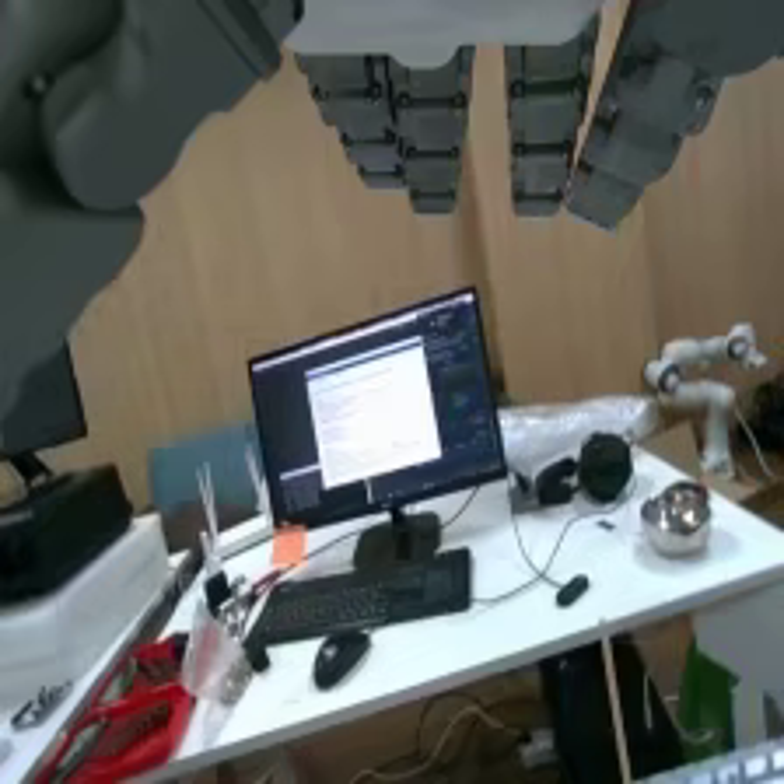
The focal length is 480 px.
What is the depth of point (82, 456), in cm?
292.7
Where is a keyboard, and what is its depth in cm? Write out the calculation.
Location: (442, 582)
Edges: (260, 618), (469, 578)
Apparent span = √((469 − 260)² + (618 − 578)²) = 213 px
Real span ≈ 43.9 cm
Depth = focal length × real span ÷ apparent span = 480 × 43.9 ÷ 213 = 98.9 cm
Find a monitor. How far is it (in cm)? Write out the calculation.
Location: (390, 411)
Edges: (265, 453), (496, 414)
Apparent span = √((496 − 265)² + (453 − 414)²) = 234 px
Real span ≈ 53.8 cm
Depth = focal length × real span ÷ apparent span = 480 × 53.8 ÷ 234 = 110.4 cm
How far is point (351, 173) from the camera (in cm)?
270.3
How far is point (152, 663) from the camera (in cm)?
94.6
